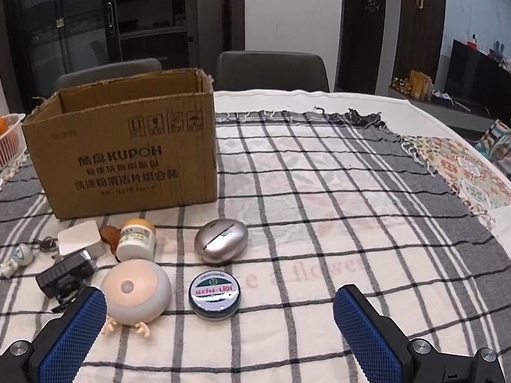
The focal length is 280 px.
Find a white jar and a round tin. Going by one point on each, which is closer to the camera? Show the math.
White jar: at (136, 239), depth ~ 27.2 cm
Round tin: at (215, 295), depth ~ 24.4 cm
Comparison: 24.4 < 27.2
Closer: round tin
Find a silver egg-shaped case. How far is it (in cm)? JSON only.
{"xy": [221, 241], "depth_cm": 28.2}
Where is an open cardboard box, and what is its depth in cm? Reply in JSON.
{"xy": [124, 155], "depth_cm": 30.1}
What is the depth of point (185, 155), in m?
0.31
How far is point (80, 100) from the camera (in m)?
0.38
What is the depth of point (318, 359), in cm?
20.6
